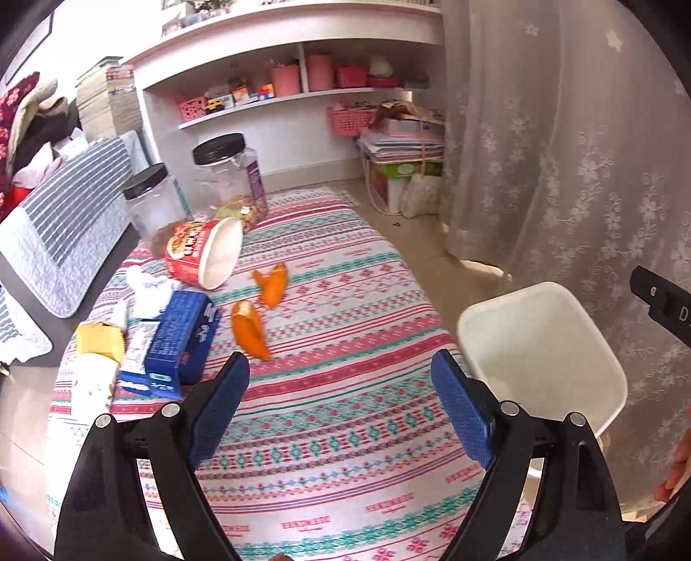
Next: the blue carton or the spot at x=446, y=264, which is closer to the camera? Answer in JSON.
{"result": "blue carton"}

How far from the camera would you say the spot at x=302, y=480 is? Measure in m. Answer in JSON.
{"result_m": 0.179}

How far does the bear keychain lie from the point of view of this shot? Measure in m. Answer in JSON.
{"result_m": null}

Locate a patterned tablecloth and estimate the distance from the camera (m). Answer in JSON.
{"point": [337, 432], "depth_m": 0.212}

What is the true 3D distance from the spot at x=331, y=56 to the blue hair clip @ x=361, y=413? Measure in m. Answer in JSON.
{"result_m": null}

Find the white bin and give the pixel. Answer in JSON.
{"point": [540, 354]}

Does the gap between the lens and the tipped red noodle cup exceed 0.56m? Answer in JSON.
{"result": false}

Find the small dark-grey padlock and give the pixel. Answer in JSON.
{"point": null}

